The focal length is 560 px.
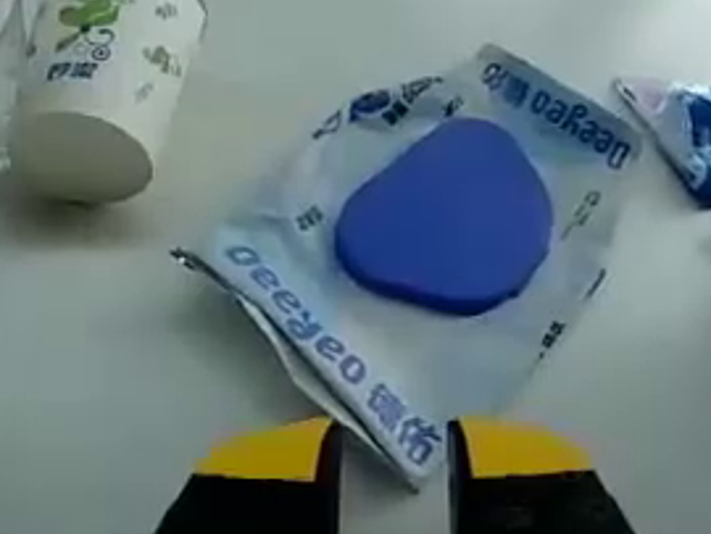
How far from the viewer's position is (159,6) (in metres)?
0.17

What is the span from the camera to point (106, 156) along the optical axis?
0.534 feet

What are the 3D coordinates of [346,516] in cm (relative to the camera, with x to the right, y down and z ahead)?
(-0.4, 7.7, 15.8)

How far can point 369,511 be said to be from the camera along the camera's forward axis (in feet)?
0.53

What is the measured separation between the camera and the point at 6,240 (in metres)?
0.17

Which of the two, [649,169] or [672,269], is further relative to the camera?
[649,169]

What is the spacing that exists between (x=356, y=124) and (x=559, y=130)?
106 mm

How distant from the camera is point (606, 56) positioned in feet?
1.15

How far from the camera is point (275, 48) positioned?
25.9 centimetres

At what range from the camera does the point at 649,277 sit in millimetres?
243

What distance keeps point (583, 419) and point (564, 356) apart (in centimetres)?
2.7

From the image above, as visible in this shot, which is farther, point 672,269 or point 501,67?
point 501,67

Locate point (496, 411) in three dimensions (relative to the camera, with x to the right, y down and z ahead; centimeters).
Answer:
(4.8, 5.1, 18.4)

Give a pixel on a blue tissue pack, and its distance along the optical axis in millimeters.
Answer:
(709, 140), 310 millimeters

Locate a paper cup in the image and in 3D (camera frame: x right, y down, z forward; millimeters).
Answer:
[96, 74], at (-81, -56, 150)

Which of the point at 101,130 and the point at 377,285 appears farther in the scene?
the point at 377,285

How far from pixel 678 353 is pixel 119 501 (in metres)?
0.23

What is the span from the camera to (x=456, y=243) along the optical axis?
210 mm

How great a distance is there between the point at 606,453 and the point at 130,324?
0.18m
